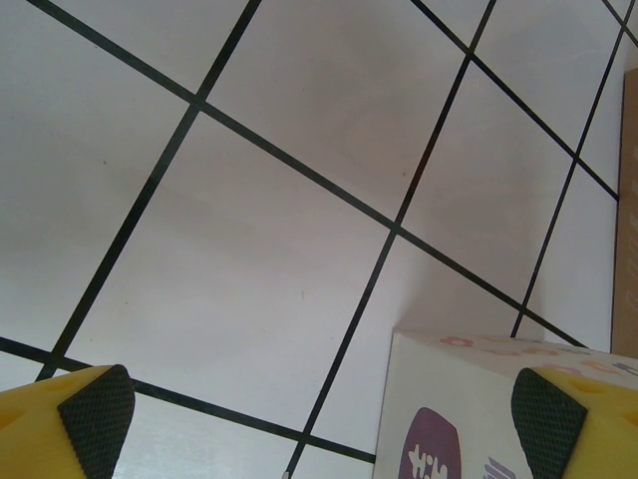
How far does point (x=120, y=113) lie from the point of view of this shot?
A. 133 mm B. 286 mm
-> A
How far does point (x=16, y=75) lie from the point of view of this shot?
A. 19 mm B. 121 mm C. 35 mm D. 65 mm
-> B
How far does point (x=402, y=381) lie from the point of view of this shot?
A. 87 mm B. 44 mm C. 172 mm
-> C
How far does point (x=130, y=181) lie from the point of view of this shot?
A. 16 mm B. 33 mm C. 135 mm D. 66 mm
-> C
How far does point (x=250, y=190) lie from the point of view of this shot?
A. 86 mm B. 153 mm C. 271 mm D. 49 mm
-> B
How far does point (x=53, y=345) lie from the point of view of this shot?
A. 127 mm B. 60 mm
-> A
